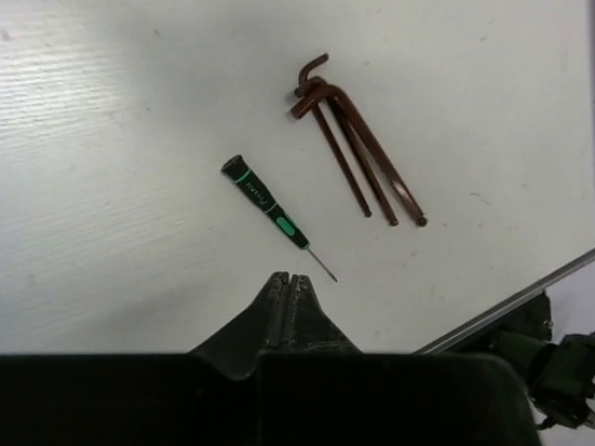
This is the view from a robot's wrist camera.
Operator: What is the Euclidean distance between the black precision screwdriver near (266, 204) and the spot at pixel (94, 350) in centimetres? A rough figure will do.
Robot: 16 cm
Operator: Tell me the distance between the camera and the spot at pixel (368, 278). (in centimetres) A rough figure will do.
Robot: 41 cm
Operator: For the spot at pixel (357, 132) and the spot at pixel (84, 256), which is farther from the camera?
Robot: The spot at pixel (357, 132)
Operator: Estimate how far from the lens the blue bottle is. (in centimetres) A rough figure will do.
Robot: I can't see the blue bottle here.
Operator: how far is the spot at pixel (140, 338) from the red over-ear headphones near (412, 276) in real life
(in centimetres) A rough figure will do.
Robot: I can't see the red over-ear headphones here.
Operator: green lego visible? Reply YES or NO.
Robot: NO
